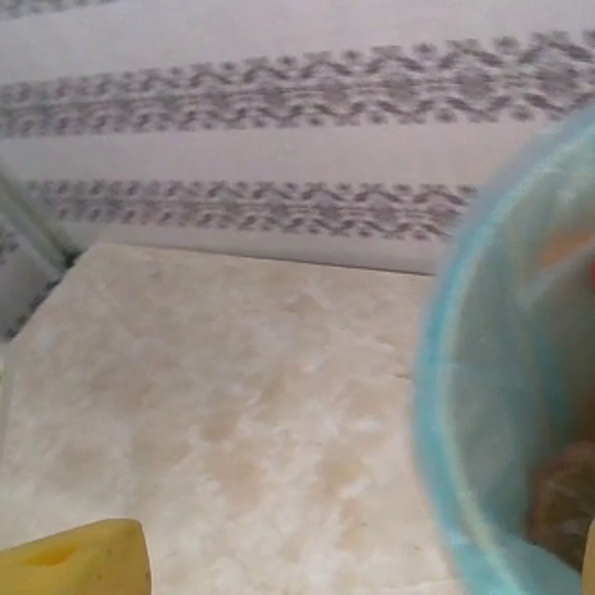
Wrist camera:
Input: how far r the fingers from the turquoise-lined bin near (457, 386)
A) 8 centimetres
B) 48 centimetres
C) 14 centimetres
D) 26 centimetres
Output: C
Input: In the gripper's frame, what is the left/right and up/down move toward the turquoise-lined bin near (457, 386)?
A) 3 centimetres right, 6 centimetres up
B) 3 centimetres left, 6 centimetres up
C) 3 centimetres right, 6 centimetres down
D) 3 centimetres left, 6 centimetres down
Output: C
